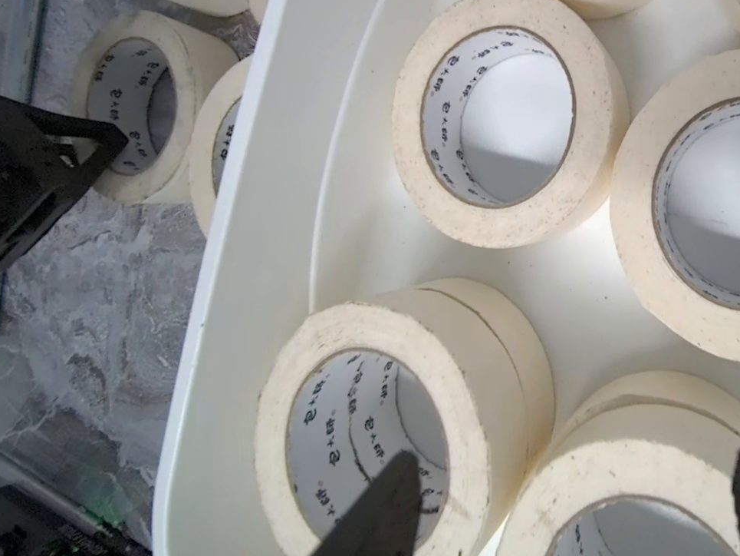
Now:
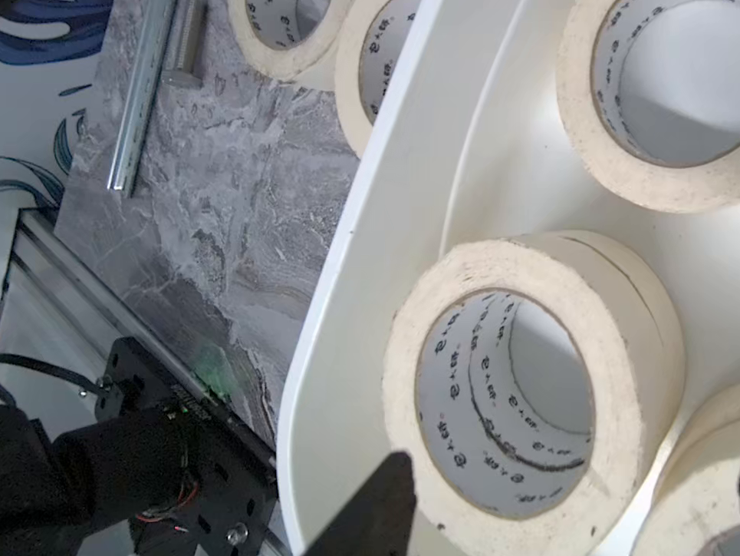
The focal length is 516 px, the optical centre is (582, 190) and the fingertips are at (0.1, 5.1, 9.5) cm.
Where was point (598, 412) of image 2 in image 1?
[449, 442]
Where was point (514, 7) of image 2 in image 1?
[343, 87]
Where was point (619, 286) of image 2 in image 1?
[465, 323]
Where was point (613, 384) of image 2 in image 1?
[458, 413]
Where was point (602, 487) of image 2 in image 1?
[462, 511]
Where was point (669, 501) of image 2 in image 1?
[519, 508]
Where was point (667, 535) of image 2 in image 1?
[520, 540]
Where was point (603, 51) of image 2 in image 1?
[433, 114]
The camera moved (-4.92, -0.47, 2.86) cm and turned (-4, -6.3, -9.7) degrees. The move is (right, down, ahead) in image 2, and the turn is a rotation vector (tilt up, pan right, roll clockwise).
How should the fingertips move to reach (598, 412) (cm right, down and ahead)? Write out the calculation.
In image 1: (449, 442)
Lens distortion: small
With the camera's turn undone = (449, 442) rotated by (4, 6.3, 9.7) degrees = (476, 374)
Parallax in x = 476 - 598 = -122 px
Pixels from centre = 476 - 582 = -106 px
Depth = (focal length × move right - pixels from centre × move ahead) / parallax = (516 × (-4.92) - (-106) × 2.86) / (-122) = (-2538.72 - (-303.16)) / (-122) = -2235.56 / (-122) = 18.3 cm
Right of the camera ≈ 0.6 cm
Down from the camera ≈ 7.4 cm
Offset = (right, down, depth) - fingertips = (0.6, 7.4, 18.3) - (0.1, 5.1, 9.5) = (0.5, 2.3, 8.8) cm
Between the fingers? no
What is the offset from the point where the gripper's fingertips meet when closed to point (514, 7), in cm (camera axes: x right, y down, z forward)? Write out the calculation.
In image 1: (343, 87)
Lens distortion: small
With the camera's turn undone = (343, 87) rotated by (4, 6.3, 9.7) degrees = (428, 21)
Parallax in x = 428 - 514 = -86 px
Pixels from centre = 428 - 582 = -154 px
Depth = (focal length × move right - pixels from centre × move ahead) / parallax = (516 × (-4.92) - (-154) × 2.86) / (-86) = (-2538.72 - (-440.44)) / (-86) = -2098.28 / (-86) = 24.4 cm
Right of the camera ≈ -3.2 cm
Down from the camera ≈ -8.1 cm
Offset = (right, down, depth) - fingertips = (-3.2, -8.1, 24.4) - (0.1, 5.1, 9.5) = (-3.3, -13.2, 14.9) cm
Between the fingers? no
